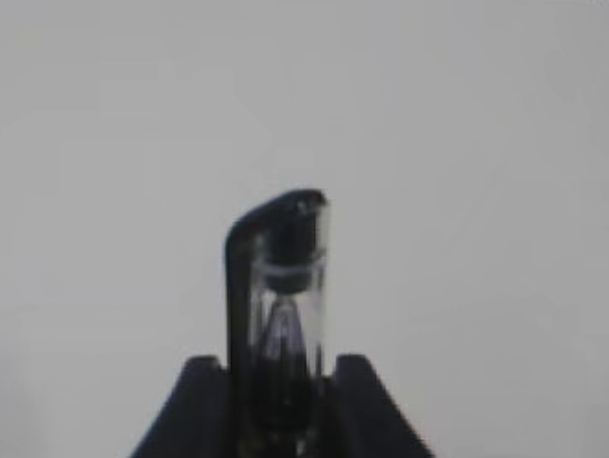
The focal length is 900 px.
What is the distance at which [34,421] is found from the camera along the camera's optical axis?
46.3 centimetres

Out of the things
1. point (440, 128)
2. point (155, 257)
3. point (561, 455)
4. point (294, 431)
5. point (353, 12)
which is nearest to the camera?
point (294, 431)

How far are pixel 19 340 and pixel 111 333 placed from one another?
0.163 ft

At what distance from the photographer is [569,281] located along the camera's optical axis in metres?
0.586

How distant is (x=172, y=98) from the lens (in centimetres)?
67.4

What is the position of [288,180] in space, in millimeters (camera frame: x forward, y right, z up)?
(623, -11, 34)

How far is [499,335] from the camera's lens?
54.5cm

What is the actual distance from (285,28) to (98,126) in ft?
0.674

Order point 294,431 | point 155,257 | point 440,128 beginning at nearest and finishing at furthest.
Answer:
point 294,431, point 155,257, point 440,128

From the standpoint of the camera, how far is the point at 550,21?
828 mm

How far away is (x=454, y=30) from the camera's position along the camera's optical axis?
31.35 inches

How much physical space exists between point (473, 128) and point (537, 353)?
216mm

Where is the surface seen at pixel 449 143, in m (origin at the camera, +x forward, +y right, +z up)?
(0.676, 0.108, 0.064)

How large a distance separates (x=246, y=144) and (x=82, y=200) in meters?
0.127

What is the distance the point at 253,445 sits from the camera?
4.24 inches

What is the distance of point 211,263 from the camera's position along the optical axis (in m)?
0.557

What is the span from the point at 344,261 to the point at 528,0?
40.9cm

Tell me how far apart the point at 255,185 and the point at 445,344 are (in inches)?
6.71

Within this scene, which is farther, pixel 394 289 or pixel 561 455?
pixel 394 289

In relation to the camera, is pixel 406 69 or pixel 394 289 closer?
pixel 394 289

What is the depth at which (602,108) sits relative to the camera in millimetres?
736

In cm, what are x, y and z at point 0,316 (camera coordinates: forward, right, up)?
(50.8, -17.1, -4.9)

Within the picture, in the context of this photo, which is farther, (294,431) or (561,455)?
(561,455)
